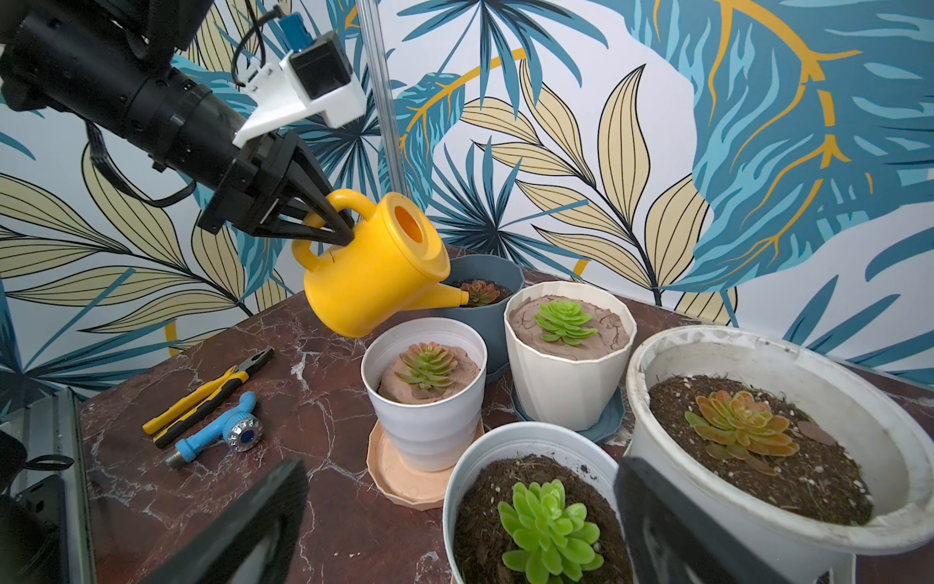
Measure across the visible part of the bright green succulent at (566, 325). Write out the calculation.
Real span ≈ 5.0 cm
Edges: (557, 300), (573, 345)
Span in pixels = √((573 - 557)² + (345 - 300)²) = 48 px
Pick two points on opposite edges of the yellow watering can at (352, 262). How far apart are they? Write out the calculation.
Real span ≈ 13.9 cm
Edges: (304, 278), (438, 234)
Span in pixels = √((438 - 304)² + (278 - 234)²) = 141 px
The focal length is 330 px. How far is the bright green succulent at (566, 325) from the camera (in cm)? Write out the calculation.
Depth = focal length · real span / span in pixels = 330 · 5.0 / 48 = 34.4 cm
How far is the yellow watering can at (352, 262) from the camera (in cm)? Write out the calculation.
Depth = focal length · real span / span in pixels = 330 · 13.9 / 141 = 32.5 cm
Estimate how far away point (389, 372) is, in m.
0.361
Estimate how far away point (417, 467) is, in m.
0.350
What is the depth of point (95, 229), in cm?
51.6
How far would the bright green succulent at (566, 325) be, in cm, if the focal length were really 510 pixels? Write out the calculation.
Depth = focal length · real span / span in pixels = 510 · 5.0 / 48 = 53.1 cm
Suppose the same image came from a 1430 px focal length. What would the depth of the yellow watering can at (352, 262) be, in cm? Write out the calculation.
Depth = focal length · real span / span in pixels = 1430 · 13.9 / 141 = 141.0 cm
